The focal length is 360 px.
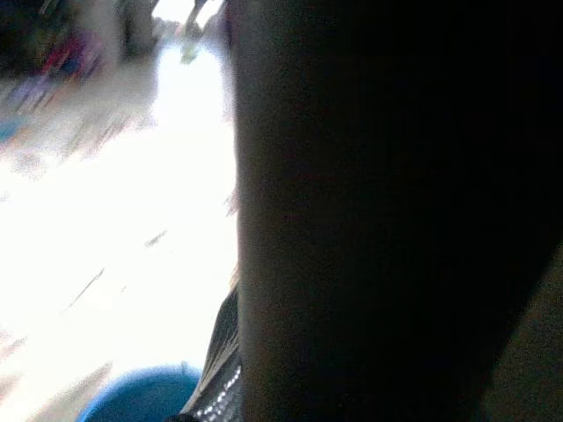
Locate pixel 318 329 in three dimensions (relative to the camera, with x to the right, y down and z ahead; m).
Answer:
(0.007, 0.024, 0.070)

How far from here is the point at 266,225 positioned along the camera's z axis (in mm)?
68

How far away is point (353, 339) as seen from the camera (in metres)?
0.069

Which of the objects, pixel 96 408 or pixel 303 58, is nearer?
pixel 303 58

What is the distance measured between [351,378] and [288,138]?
0.051 meters

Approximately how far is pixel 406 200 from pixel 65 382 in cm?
100.3

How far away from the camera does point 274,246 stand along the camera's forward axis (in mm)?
68

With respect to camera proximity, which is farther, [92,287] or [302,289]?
[92,287]

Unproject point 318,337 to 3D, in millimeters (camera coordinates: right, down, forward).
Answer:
(8, 26, 71)

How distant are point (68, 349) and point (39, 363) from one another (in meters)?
0.061

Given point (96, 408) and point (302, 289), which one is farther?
point (96, 408)

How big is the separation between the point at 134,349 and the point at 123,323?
0.090 meters

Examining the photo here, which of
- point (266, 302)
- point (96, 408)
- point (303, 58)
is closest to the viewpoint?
point (303, 58)

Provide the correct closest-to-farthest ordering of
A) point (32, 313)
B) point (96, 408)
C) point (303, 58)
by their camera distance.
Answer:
point (303, 58), point (96, 408), point (32, 313)

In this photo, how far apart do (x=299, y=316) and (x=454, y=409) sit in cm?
4.0

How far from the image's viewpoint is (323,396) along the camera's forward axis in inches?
3.04

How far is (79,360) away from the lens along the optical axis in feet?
2.824

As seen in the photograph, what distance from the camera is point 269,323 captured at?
0.076m

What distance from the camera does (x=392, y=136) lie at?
54 mm

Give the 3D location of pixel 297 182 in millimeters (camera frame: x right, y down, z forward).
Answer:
(3, -4, 60)

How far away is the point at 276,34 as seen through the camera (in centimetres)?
5.4

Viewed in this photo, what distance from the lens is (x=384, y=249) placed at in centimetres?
6.0

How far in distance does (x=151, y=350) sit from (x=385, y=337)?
3.138 ft
